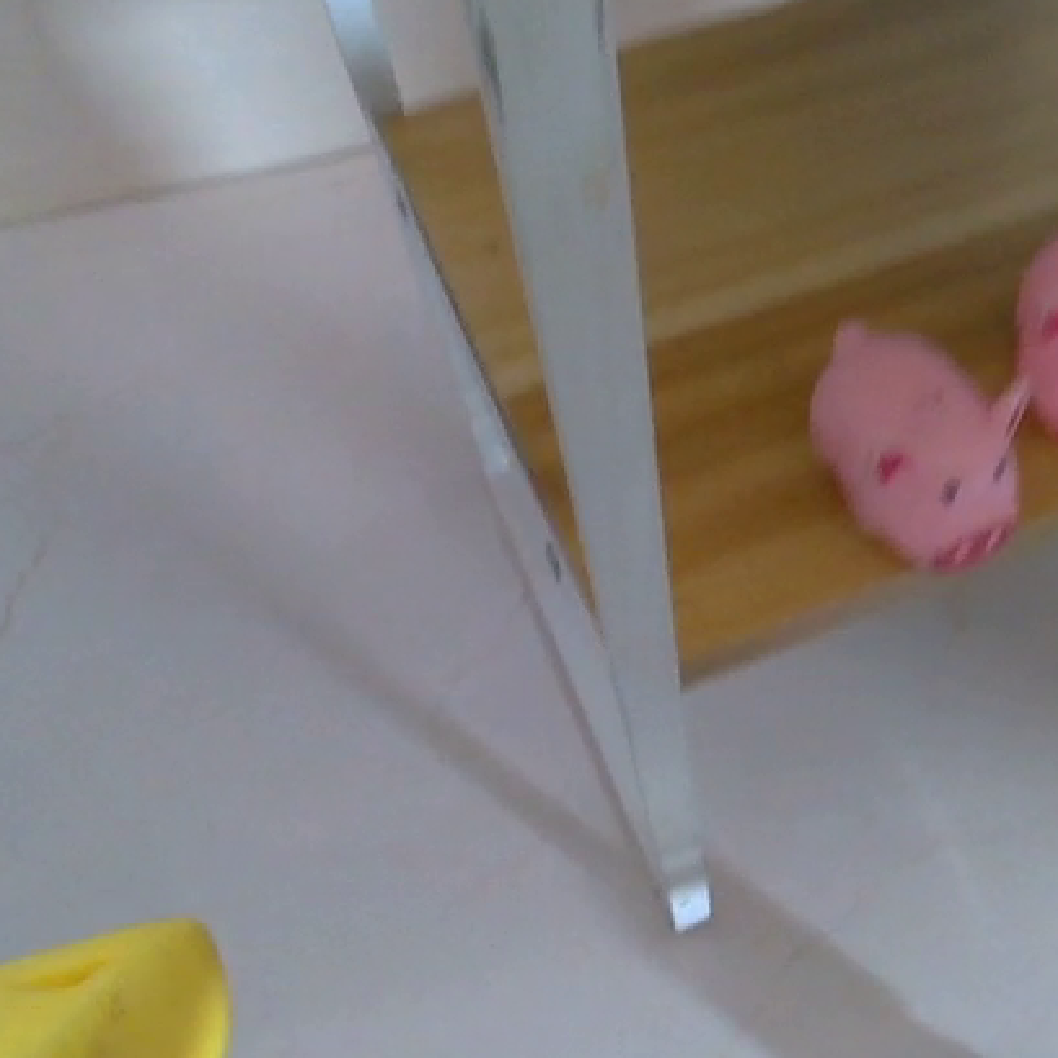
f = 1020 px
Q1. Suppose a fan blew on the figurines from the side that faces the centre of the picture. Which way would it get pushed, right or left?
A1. right

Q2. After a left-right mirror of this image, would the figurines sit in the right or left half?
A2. left

